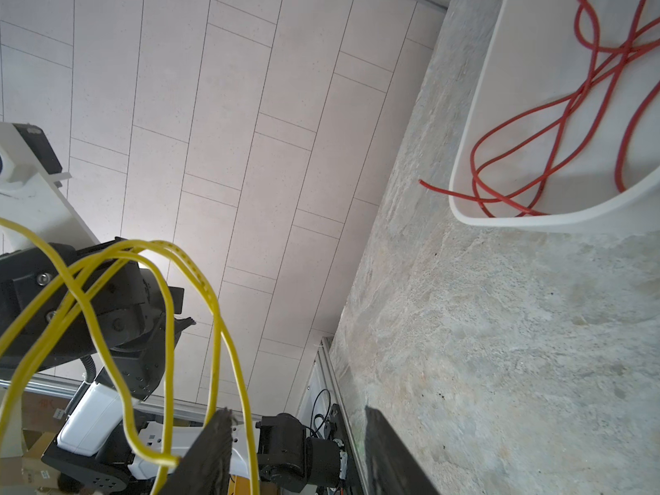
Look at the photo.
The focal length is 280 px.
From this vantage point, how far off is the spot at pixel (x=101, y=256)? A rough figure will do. 15 cm
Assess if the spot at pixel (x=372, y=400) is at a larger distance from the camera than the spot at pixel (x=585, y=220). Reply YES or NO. YES
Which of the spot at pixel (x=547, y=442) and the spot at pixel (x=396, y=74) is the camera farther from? the spot at pixel (x=396, y=74)
